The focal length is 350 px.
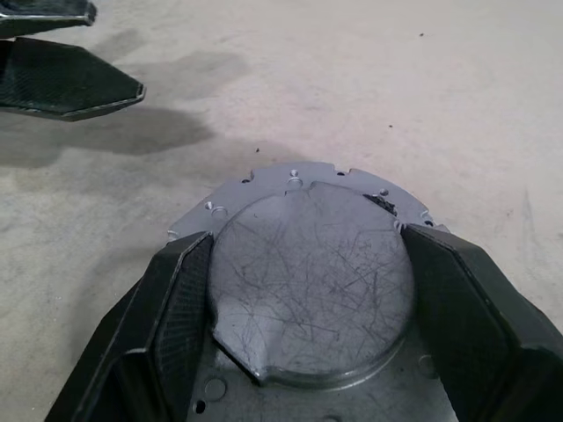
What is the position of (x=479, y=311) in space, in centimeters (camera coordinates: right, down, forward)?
(3.8, 1.9, 6.4)

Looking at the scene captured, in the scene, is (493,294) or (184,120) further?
(184,120)

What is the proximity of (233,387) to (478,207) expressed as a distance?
0.124 m

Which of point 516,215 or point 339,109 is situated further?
point 339,109

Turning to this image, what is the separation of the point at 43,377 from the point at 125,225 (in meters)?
0.060

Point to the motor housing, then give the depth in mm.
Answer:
(303,281), 91 mm

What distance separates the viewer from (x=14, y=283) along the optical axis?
127 mm

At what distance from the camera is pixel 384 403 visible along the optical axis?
3.04 inches

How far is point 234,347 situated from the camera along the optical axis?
0.081 metres

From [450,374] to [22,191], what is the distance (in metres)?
0.182

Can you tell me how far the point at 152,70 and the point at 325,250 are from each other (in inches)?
7.13

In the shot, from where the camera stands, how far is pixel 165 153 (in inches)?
6.80

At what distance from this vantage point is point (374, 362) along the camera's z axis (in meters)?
0.079

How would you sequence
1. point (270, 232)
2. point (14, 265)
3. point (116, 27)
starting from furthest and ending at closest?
point (116, 27)
point (14, 265)
point (270, 232)

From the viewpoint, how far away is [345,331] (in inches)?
3.26

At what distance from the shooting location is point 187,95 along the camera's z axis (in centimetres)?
20.2

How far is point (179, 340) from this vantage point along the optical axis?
0.070 metres

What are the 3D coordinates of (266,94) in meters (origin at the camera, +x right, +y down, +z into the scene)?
(-0.006, -0.067, 0.199)
